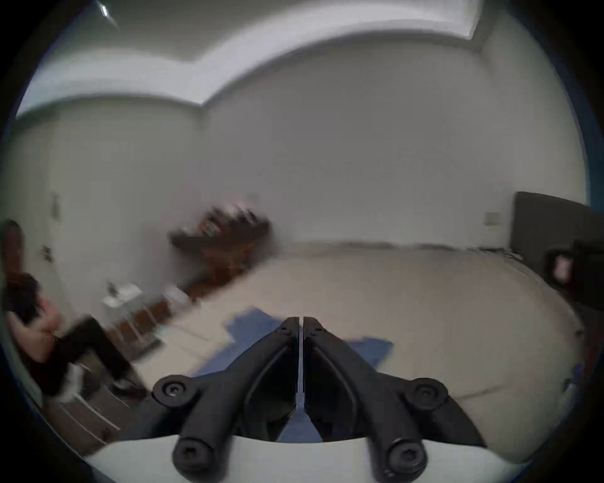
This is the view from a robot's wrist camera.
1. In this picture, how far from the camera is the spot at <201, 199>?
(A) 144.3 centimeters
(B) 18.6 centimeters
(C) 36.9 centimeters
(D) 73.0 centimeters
(A)
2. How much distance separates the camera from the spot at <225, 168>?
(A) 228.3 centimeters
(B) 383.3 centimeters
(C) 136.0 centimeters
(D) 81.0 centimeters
(C)
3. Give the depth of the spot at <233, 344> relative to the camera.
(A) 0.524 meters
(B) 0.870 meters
(A)
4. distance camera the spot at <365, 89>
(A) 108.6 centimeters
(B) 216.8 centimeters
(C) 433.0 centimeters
(A)
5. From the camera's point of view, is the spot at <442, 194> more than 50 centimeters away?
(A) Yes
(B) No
(A)
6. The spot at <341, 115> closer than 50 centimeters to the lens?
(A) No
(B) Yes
(A)
